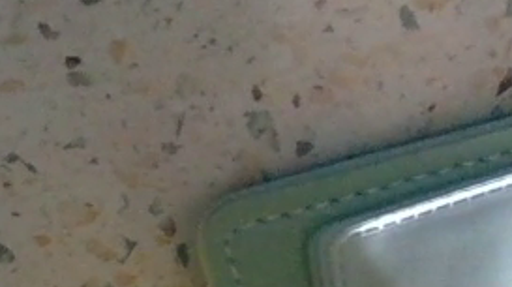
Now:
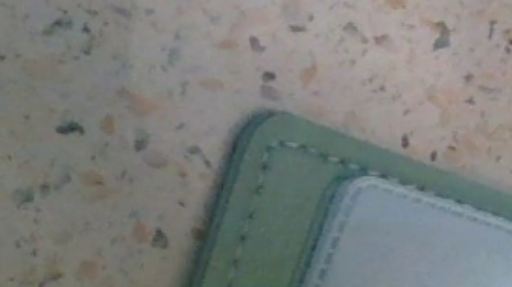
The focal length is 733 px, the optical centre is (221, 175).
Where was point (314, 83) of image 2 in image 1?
[127, 57]
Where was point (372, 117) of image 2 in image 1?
[209, 76]
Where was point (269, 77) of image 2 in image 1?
[73, 62]
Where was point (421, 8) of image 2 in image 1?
out of view
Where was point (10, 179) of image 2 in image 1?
out of view
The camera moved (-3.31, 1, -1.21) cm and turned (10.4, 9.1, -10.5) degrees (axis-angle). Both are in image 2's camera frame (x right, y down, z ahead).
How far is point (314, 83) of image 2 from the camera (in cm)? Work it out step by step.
In image 1: (127, 57)
Lens distortion: small
Without the rotation = (127, 57) rotated by (-10.4, -9.1, 10.5) degrees = (19, 163)
Parallax in x = 19 − 314 = -295 px
Pixels from centre = 19 − 221 = -202 px
Depth = (focal length × move right − pixels from centre × move ahead) ÷ parallax = (733 × (-3.31) − (-202) × (-1.21)) ÷ (-295) = (-2426.23 − 244.42) ÷ (-295) = -2670.65 ÷ (-295) = 9.1 cm
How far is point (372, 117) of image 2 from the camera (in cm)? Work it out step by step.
In image 1: (209, 76)
Lens distortion: small
Without the rotation = (209, 76) rotated by (-10.4, -9.1, 10.5) degrees = (98, 197)
Parallax in x = 98 − 372 = -274 px
Pixels from centre = 98 − 221 = -123 px
Depth = (focal length × move right − pixels from centre × move ahead) ÷ parallax = (733 × (-3.31) − (-123) × (-1.21)) ÷ (-274) = (-2426.23 − 148.83) ÷ (-274) = -2575.06 ÷ (-274) = 9.4 cm
